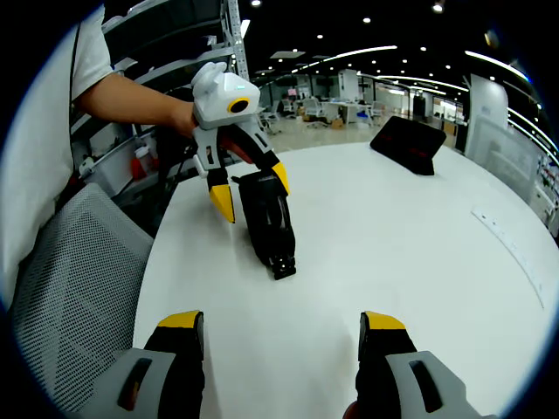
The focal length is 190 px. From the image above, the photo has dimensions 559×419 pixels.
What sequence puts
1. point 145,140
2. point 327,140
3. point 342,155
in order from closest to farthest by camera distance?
point 342,155
point 145,140
point 327,140

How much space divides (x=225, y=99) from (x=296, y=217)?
0.19 metres

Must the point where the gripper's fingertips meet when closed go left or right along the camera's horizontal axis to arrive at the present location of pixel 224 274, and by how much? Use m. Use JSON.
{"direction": "left", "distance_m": 0.072}

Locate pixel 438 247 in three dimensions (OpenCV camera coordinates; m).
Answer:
(0.210, 0.035, 0.180)

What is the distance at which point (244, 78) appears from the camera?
2.162 ft

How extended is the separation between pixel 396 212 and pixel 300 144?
2951 millimetres

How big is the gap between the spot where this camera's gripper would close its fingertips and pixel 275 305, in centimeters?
4.5

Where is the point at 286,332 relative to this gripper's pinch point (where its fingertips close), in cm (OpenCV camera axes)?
(0.0, 3.5, 1.6)

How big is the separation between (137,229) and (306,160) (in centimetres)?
41.0

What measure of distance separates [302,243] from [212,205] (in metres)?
0.20

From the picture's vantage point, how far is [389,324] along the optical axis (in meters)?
0.07

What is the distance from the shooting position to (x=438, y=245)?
0.18 metres

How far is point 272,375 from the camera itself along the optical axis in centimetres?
11.0

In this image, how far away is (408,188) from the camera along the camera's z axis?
0.970 feet

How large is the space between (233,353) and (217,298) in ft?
0.21

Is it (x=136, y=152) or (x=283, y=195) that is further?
(x=136, y=152)

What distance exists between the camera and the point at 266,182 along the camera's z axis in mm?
186

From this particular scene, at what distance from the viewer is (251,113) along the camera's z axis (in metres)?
0.21

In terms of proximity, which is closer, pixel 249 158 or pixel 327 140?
pixel 249 158

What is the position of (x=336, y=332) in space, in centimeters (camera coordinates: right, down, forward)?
(4.7, 9.6, 13.5)

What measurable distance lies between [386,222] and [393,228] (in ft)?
0.05

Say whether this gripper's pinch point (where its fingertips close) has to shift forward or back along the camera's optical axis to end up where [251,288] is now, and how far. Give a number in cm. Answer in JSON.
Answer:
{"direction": "forward", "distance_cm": 5.8}

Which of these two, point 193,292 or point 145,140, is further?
point 145,140

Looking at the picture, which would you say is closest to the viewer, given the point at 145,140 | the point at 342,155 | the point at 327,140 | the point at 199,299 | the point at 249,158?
the point at 199,299

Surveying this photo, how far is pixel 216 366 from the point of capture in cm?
11.7

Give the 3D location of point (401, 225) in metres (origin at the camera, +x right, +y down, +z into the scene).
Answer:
(0.168, 0.006, 0.222)

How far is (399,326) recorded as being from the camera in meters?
0.07
